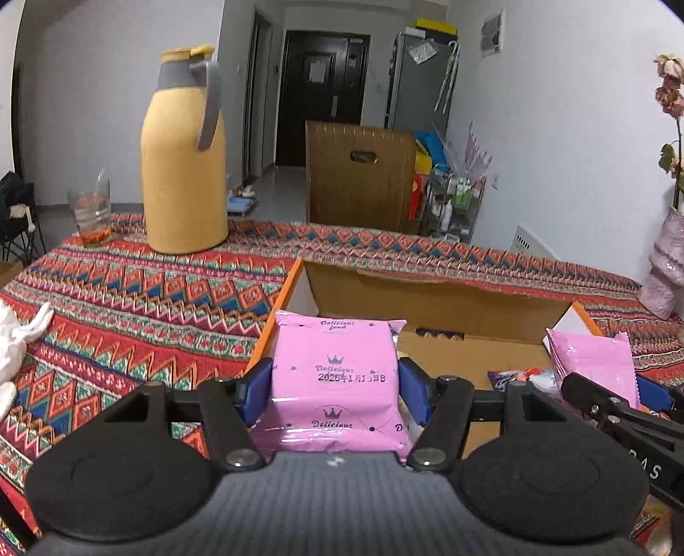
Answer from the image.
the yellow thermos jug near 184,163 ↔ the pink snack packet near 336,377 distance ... 37.8 centimeters
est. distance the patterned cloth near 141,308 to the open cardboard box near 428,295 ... 32.0 centimeters
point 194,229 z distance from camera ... 43.1 centimeters
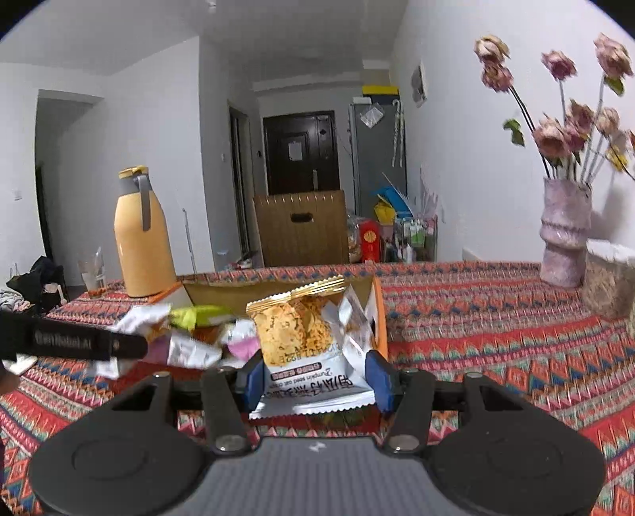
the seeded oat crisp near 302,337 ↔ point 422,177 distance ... 243.3 centimeters
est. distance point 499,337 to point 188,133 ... 298.5 centimeters
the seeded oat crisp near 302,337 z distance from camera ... 13.1 centimeters
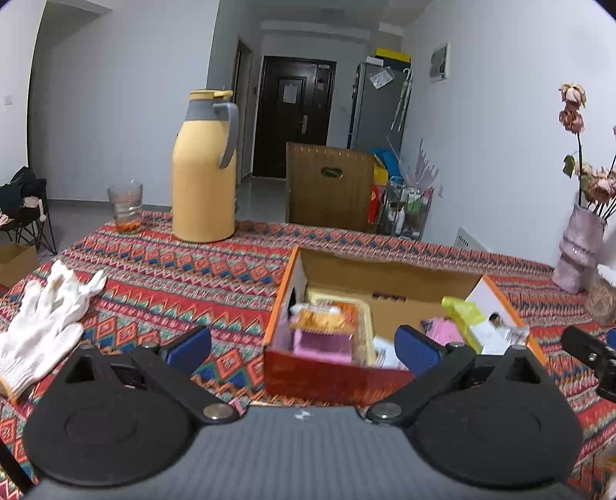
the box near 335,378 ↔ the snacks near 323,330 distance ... 4.9 centimeters
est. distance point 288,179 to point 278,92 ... 383.6 centimeters
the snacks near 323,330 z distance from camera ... 27.0 centimeters
